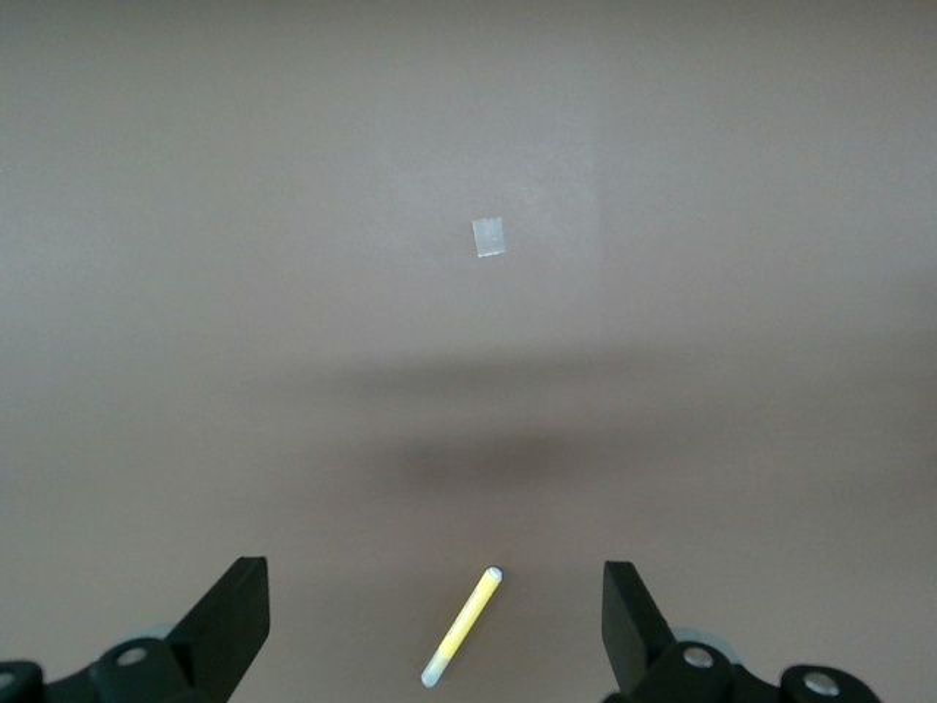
<question>Compute the x-y correction (gripper frame, no approach) needed to point the gripper at the yellow pen. (Unit: millimeters) Positive means left and up.</question>
<answer>[-25, -167]</answer>
<question>Advance the TCP 600 mm along its approach direction: would it remain short of the yellow pen?</question>
<answer>Nope.</answer>
